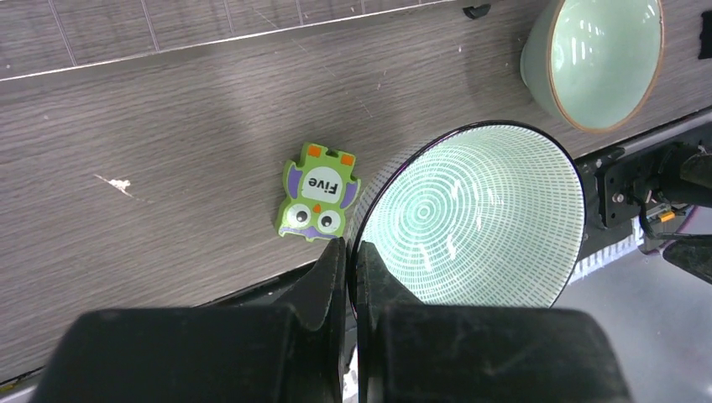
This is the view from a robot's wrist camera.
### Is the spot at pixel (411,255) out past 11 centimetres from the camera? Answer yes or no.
Yes.

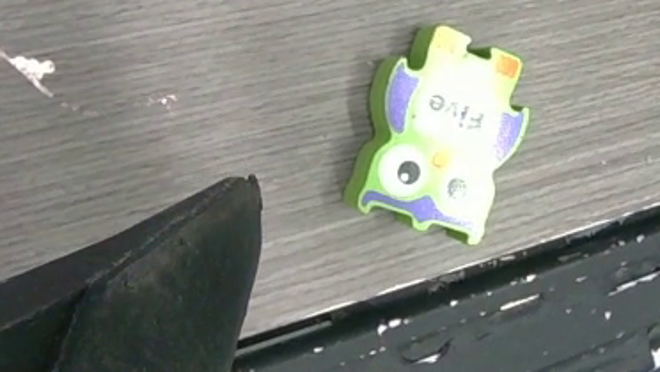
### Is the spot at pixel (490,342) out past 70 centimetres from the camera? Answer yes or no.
No.

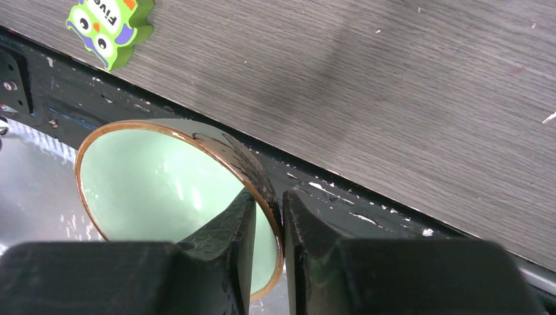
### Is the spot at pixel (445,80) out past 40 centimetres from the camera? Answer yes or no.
No.

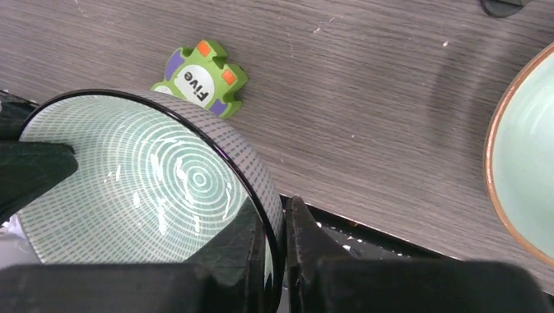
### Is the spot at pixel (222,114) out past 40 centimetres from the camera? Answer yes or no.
No.

